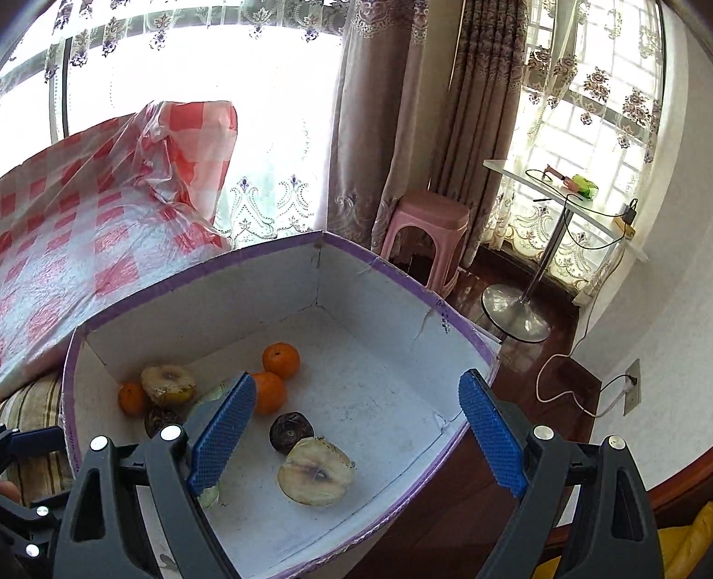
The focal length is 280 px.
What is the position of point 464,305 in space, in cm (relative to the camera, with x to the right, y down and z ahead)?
(52.2, 7.7, 130.8)

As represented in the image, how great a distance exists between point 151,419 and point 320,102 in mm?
1089

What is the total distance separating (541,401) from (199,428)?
1.214 meters

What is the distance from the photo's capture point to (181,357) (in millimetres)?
272

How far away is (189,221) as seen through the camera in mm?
306

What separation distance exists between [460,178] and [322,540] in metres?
1.458

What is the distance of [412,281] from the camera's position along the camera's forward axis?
0.870 ft

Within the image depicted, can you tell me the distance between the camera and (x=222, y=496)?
18.0 centimetres

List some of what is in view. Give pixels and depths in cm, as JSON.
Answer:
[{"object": "pink stool", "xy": [426, 229], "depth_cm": 102.1}, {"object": "small pedestal table", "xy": [560, 201], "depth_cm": 71.5}]

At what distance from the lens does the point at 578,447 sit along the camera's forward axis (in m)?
0.056

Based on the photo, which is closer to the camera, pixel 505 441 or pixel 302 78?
pixel 505 441

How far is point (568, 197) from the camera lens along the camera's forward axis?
30.62 inches

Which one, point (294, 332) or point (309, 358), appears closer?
point (309, 358)

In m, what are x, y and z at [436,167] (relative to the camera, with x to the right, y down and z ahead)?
(0.414, -0.634, 1.334)

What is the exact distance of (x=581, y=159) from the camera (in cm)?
103.6

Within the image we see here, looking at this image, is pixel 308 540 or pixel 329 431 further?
pixel 329 431

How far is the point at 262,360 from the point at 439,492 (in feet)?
2.398

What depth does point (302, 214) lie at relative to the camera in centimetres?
118.2
